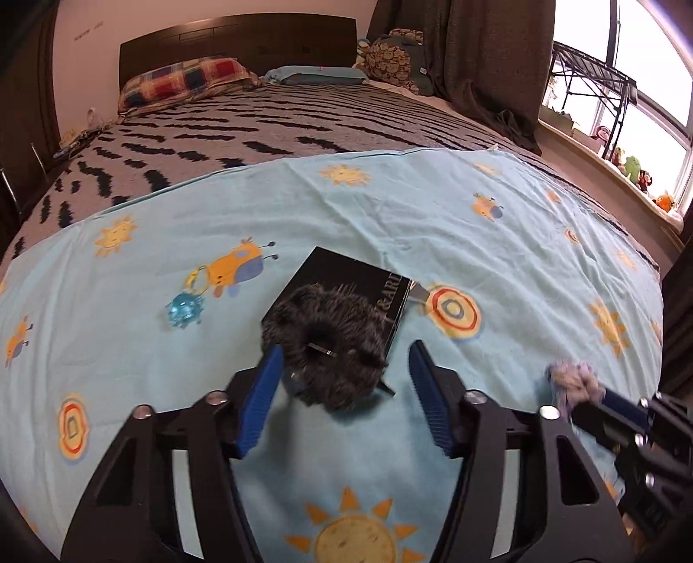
What distance is there between the small blue plastic charm at (183, 309) and point (277, 282), in m? Answer in JSON.
Answer:
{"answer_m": 0.073}
How far is the dark fuzzy scrunchie from me, looking through this camera, in m? Answer in JSON.
Answer:
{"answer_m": 0.124}
How far is point (194, 374) from where the picture was taken, in m? Answer in JSON.
Answer:
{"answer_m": 0.133}
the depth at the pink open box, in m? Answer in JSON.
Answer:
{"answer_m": null}
Of the two, point (416, 168) and the black box, which one is farther back? Answer in JSON.
Answer:
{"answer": "point (416, 168)"}
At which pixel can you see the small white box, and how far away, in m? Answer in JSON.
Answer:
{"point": null, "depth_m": null}
